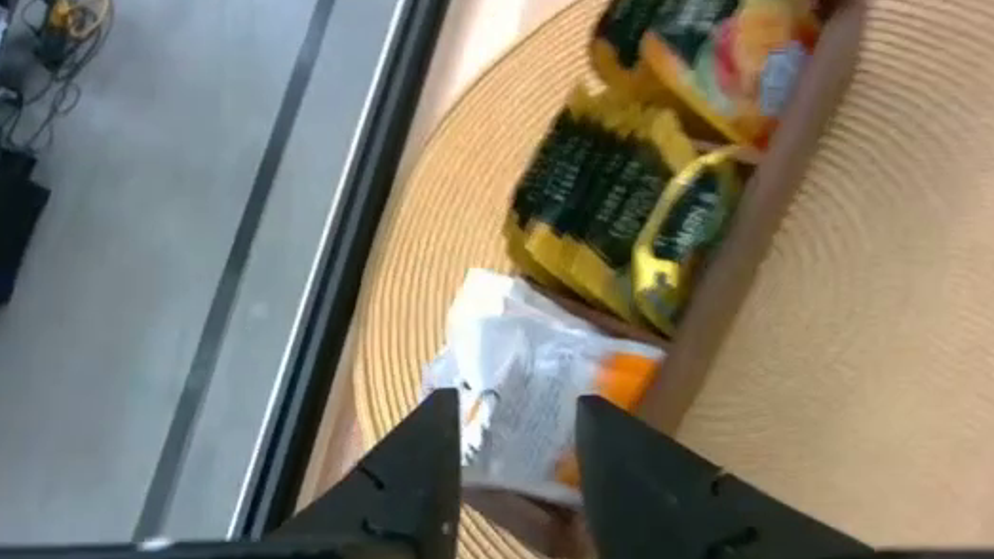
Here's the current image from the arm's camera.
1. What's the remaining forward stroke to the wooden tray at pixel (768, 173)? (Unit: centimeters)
12.9 cm
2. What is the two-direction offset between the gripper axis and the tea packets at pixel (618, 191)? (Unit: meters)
right 0.042 m, up 0.021 m
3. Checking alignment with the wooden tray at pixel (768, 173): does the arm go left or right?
right
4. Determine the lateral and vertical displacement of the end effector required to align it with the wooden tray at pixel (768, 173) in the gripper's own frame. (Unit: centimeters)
right 9.8 cm, up 2.7 cm
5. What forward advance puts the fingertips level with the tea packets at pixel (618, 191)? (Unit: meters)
0.122 m
